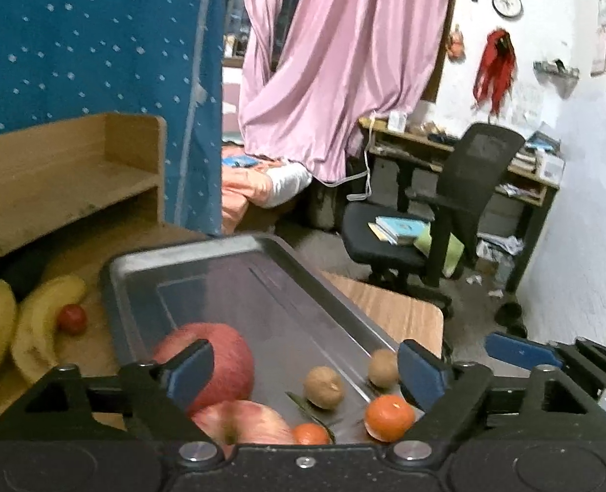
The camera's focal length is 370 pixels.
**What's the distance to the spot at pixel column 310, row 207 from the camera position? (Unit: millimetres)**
2249

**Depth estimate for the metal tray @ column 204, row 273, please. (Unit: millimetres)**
358

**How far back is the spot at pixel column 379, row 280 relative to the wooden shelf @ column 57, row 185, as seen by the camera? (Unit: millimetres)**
1255

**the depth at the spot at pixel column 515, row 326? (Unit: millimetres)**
1568

